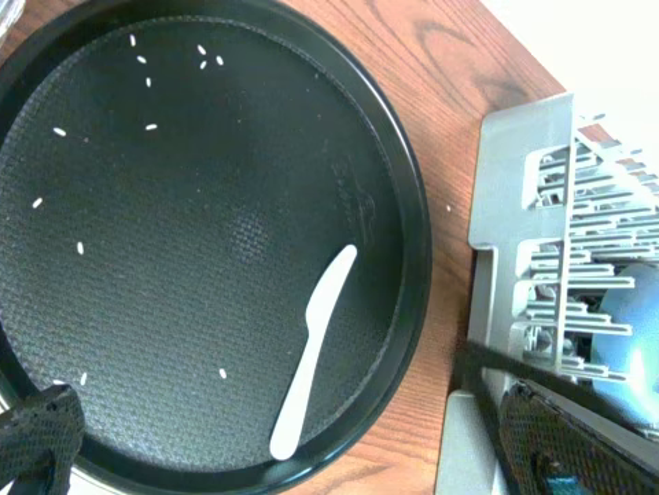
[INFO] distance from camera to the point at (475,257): 503 mm
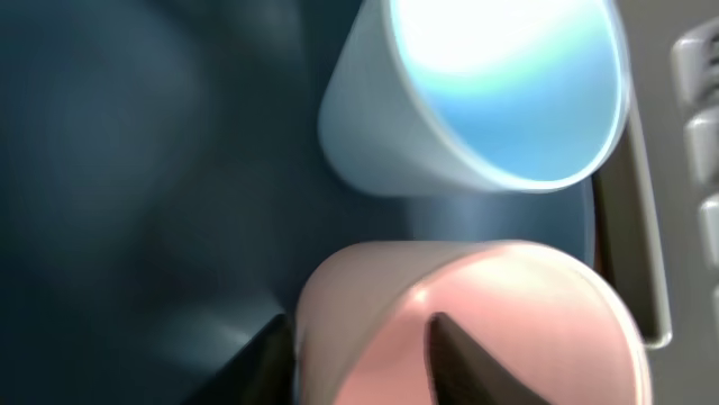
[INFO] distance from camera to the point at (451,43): 134 mm
